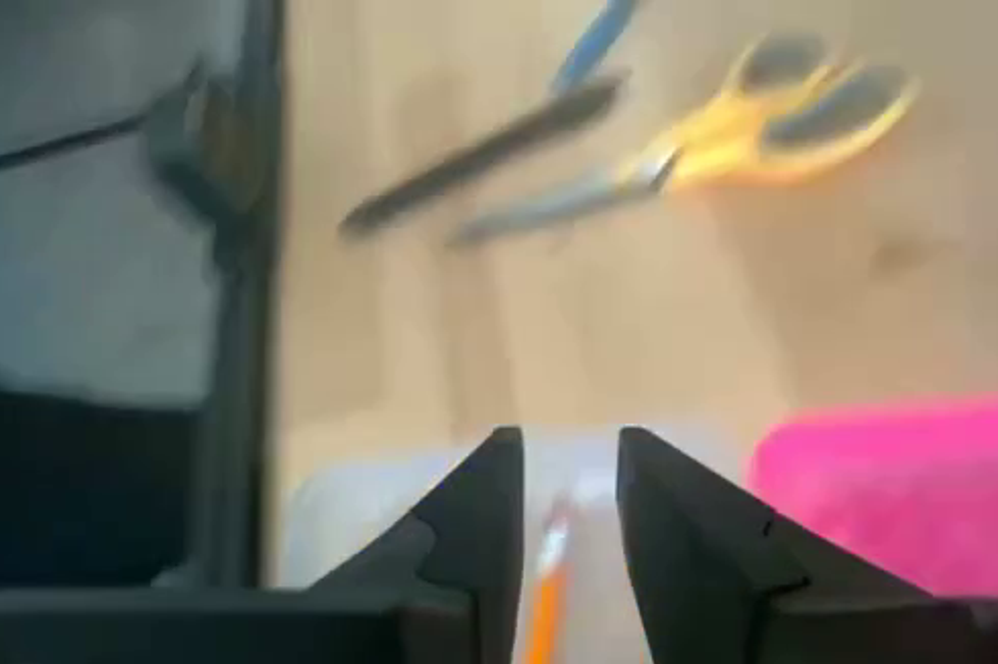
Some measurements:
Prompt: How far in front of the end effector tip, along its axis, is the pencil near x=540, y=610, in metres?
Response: 0.069 metres

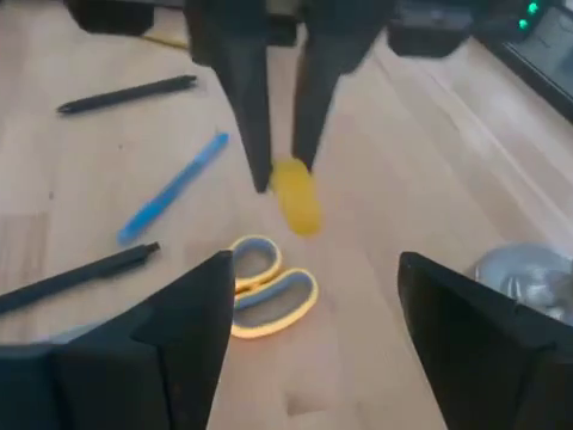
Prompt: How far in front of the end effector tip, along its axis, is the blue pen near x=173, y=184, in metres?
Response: 0.216 metres

